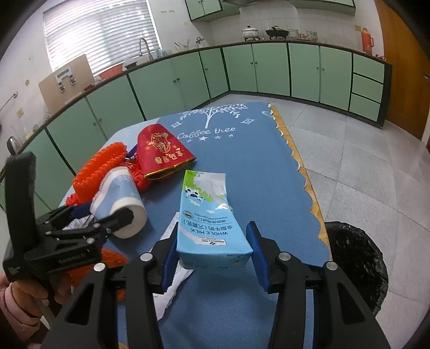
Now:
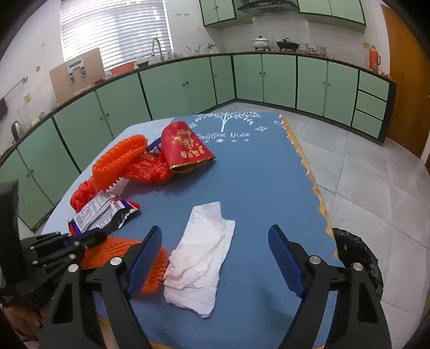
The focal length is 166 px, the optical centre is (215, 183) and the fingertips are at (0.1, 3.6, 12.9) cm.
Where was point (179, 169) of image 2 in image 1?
[154, 177]
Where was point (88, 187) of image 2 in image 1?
[73, 201]
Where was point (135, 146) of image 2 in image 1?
[113, 155]
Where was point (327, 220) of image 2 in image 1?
[321, 222]
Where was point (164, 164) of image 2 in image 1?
[141, 171]
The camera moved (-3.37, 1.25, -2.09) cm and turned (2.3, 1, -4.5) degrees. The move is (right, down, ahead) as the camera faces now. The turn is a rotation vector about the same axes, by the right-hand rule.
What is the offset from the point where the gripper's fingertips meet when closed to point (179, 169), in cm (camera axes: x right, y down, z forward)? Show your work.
Match in image 1: (154, 177)
Lens distortion: small
Corrected for the turn = (154, 177) rotated by (-2.3, -1, 4.5) degrees = (151, 179)
Shift in x = 151 - 179 = -28 px
Pixels from centre = 151 - 215 = -64 px
Depth = (focal length * move right - pixels from centre * move ahead) / shift = (166 * (-3.37) - (-64) * (-2.09)) / (-28) = (-559.42 - 133.76) / (-28) = -693.18 / (-28) = 24.8 cm
Right of the camera ≈ -5.5 cm
Down from the camera ≈ -2.0 cm
From the fingertips = (right, down, depth) - fingertips = (-5.5, -2.0, 24.8) - (0.1, 3.6, 12.9) = (-5.6, -5.6, 11.9) cm
Would the fingertips close on that exact spot? no
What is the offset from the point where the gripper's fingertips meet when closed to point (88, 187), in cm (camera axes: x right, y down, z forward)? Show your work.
Match in image 1: (73, 201)
Lens distortion: too large to triangulate
Depth by eye ≈ 23.3 cm
Right of the camera ≈ -22.9 cm
Down from the camera ≈ 0.8 cm
From the fingertips = (right, down, depth) - fingertips = (-22.9, 0.8, 23.3) - (0.1, 3.6, 12.9) = (-23.0, -2.8, 10.4) cm
Would the fingertips close on that exact spot? no
